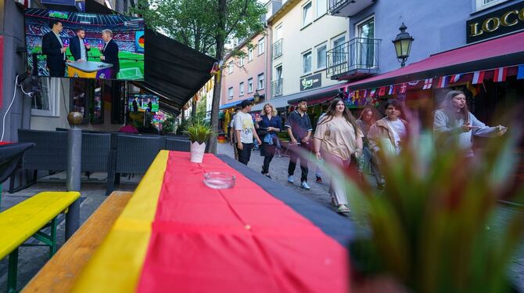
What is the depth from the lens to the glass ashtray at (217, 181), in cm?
172.9
